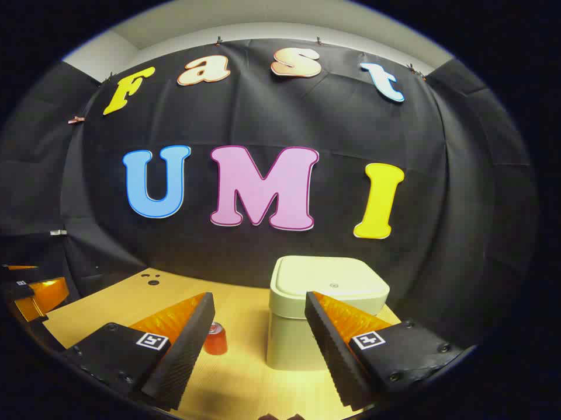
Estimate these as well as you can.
What's the depth to point (100, 207)? Use a full sentence. -> The range from the camera to point (100, 207) is 22.4in.
How far is point (186, 321) from where the picture was taken? Use a full sentence. -> The scene depth at point (186, 321) is 3.2in.
Which one is closer up, point (384, 181) or point (127, 256)? Use a full sentence. -> Between point (127, 256) and point (384, 181), the nearer to the camera turns out to be point (384, 181).
What is the distance between the camera and point (374, 242)? Use a full sentence. -> The picture puts point (374, 242) at a depth of 24.6in.
Along the viewing direction, how far away is point (393, 203)? Use a full sentence. -> The distance between the lens and point (393, 203) is 23.0in.
Give me the range from the camera to point (384, 109). Use a full sentence. -> Point (384, 109) has a depth from the camera of 20.7in.
